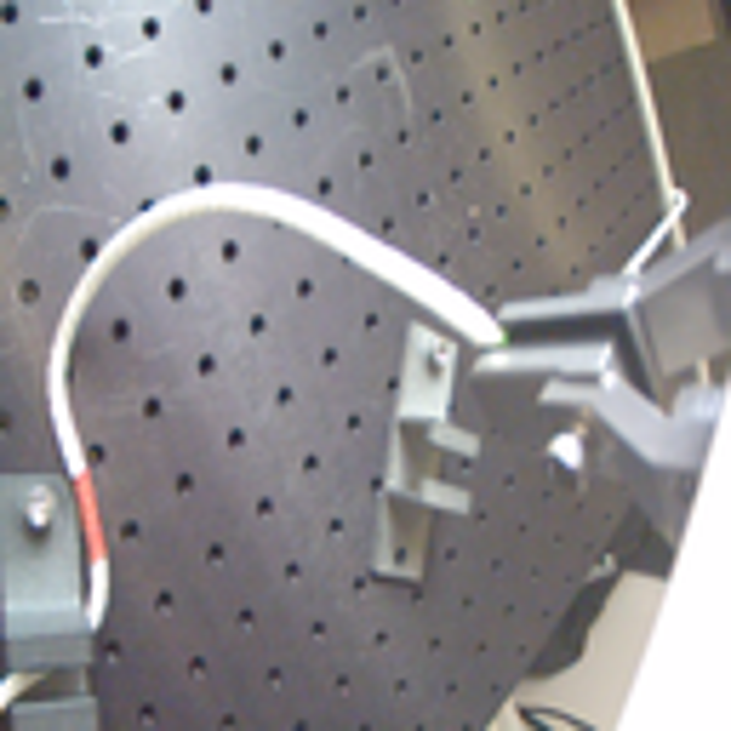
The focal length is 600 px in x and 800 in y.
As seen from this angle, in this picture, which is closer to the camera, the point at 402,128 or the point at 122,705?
the point at 122,705

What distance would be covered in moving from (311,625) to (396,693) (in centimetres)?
6.1

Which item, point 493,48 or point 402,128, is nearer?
point 402,128

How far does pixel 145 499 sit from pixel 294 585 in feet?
0.23

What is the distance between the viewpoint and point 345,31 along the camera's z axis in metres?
0.26

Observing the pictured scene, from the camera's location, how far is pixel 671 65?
2.952ft

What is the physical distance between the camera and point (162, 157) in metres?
0.21

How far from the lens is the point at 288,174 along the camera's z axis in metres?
0.25

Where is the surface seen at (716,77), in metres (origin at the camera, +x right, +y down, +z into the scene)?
(0.592, -0.378, 0.869)

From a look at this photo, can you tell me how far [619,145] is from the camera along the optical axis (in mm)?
398

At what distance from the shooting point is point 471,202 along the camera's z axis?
309mm

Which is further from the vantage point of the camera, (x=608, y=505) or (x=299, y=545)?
(x=608, y=505)

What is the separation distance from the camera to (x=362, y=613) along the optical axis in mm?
268

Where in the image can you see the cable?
(259,208)

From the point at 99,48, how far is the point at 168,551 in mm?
147

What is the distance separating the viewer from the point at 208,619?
0.23 metres

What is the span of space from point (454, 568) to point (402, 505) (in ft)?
0.15

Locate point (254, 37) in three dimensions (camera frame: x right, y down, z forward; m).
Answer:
(-0.050, -0.106, 0.237)
